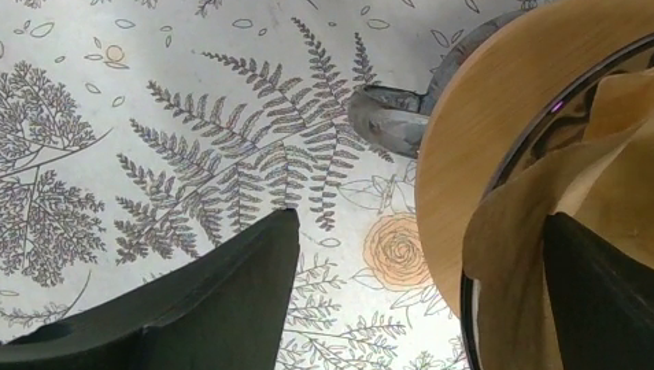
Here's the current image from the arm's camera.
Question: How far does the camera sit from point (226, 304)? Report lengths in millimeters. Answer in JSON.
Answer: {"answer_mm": 102}

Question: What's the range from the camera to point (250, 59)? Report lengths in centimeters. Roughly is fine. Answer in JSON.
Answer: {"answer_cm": 27}

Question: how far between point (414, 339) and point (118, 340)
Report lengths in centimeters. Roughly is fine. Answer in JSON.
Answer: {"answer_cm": 24}

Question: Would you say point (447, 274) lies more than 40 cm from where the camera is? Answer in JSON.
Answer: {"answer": false}

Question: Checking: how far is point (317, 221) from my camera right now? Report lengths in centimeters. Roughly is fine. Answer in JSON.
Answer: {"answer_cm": 29}

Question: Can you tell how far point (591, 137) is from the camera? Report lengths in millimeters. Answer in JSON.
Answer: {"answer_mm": 123}

